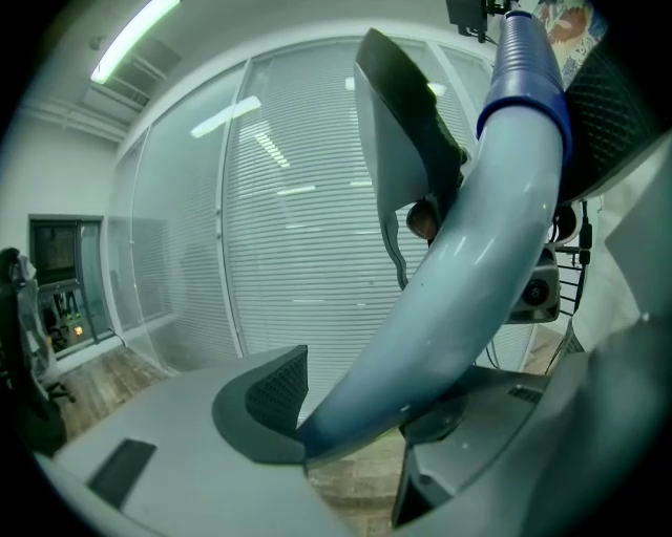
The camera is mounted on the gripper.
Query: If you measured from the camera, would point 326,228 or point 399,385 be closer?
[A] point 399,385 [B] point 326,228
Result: [A]
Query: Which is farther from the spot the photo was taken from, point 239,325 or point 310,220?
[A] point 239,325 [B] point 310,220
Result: [A]
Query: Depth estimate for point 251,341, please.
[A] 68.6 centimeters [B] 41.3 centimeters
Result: [A]
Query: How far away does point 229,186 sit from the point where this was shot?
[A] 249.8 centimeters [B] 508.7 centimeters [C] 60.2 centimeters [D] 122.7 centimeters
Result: [C]
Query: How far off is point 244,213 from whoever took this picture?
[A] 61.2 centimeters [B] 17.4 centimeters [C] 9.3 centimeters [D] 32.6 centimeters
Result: [A]
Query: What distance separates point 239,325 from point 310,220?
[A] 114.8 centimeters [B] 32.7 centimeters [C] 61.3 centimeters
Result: [C]
